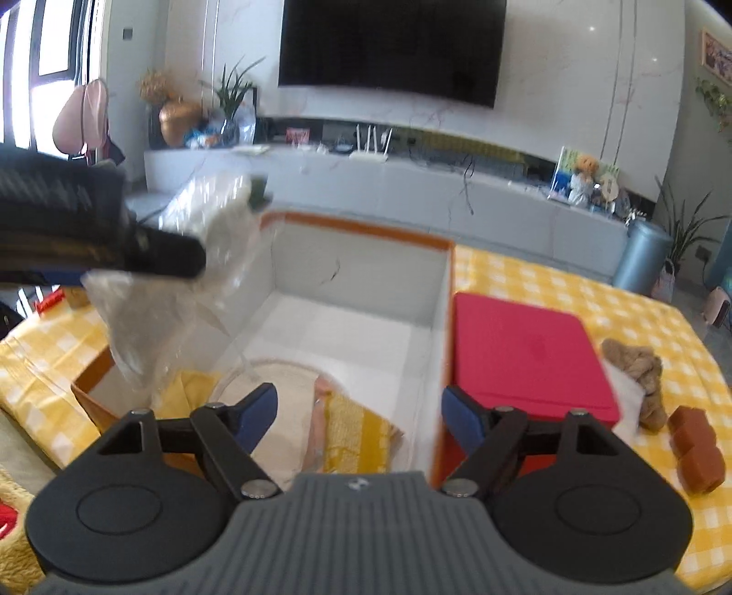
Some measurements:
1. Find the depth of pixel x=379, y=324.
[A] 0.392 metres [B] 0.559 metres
[A] 0.392 metres
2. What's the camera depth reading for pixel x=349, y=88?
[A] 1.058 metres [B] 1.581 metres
[B] 1.581 metres
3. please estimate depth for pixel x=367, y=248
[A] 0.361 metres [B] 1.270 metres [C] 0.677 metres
[A] 0.361 metres
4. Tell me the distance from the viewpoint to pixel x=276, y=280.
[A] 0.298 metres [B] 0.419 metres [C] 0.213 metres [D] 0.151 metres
[B] 0.419 metres
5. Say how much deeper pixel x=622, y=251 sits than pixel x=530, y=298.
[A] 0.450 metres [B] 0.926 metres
[B] 0.926 metres
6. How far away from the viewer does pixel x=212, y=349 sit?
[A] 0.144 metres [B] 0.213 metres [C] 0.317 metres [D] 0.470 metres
[C] 0.317 metres
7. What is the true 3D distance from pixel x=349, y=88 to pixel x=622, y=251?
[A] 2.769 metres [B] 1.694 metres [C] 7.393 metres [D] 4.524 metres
[B] 1.694 metres
